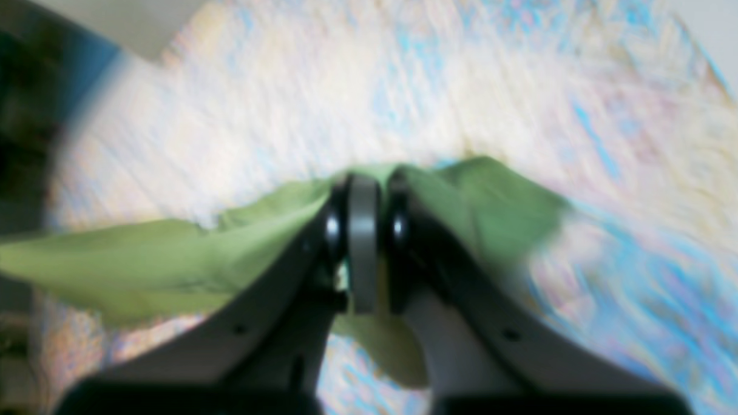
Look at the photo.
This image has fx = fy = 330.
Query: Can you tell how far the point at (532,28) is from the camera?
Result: approximately 28.6 cm
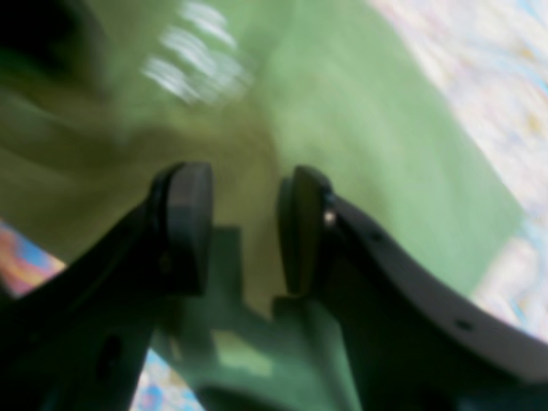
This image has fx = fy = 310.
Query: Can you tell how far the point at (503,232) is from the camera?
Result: approximately 19.4 cm
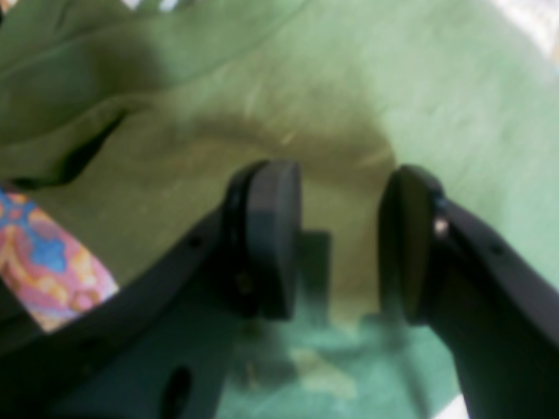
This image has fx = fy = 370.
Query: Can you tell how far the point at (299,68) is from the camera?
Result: approximately 13.8 cm
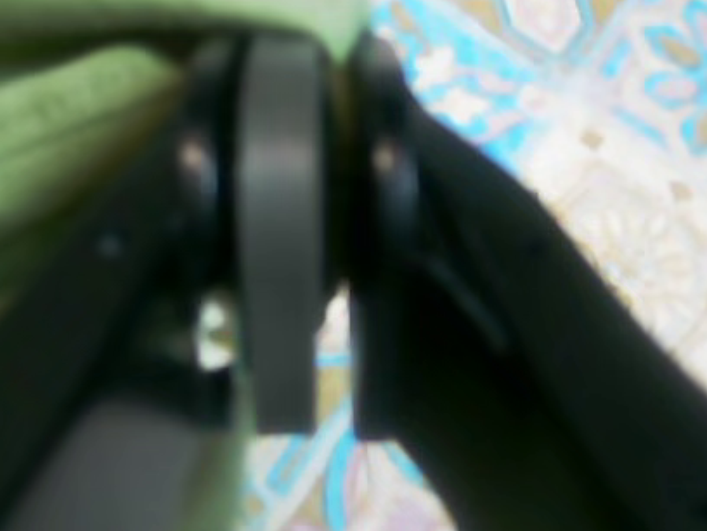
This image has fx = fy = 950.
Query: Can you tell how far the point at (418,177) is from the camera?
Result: approximately 9.1 cm
